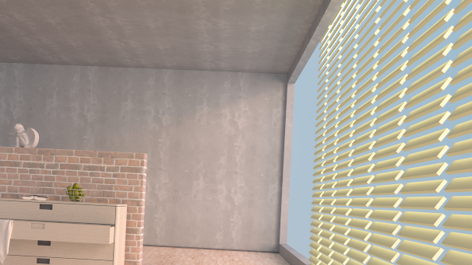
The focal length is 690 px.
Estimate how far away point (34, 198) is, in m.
5.664
